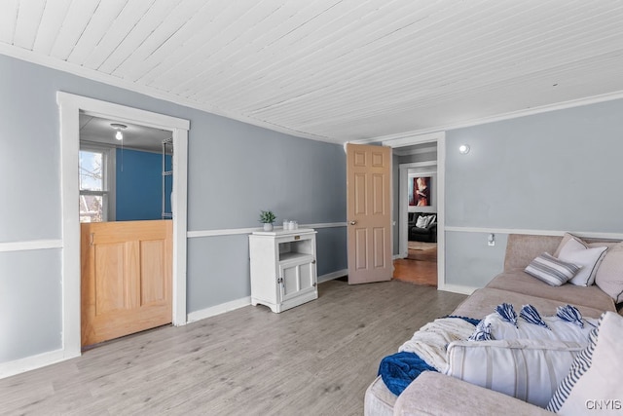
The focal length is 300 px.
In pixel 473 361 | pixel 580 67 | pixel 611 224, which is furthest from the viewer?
pixel 611 224

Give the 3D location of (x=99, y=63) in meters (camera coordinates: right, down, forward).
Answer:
(-1.62, -1.10, 2.26)

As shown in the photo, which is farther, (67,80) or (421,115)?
(421,115)

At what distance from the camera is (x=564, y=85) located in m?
2.70

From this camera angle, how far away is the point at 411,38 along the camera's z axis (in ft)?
6.28

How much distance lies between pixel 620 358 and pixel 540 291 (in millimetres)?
2014

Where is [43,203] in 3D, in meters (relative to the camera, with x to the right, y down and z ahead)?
(-2.00, -0.04, 2.21)

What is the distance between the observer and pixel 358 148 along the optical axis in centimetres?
448

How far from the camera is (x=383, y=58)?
7.18 ft

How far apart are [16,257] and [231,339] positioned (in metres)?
1.70

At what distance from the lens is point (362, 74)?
8.06 feet

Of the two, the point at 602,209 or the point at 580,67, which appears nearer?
the point at 580,67

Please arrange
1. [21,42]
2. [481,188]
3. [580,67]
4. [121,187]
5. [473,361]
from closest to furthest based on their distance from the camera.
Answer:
[473,361], [21,42], [580,67], [481,188], [121,187]

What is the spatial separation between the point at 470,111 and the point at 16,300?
14.8 ft

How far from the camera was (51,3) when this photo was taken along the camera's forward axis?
1606mm

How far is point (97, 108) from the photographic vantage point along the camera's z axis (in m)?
2.42

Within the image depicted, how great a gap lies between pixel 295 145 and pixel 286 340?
2.63 metres

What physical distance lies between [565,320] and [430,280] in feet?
12.1

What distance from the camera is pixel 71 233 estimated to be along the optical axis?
231 cm

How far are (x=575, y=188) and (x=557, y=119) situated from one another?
2.56ft

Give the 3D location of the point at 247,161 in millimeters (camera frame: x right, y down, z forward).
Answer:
(-768, -563, 3566)

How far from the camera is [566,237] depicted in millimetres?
2916

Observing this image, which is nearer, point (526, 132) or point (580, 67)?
point (580, 67)
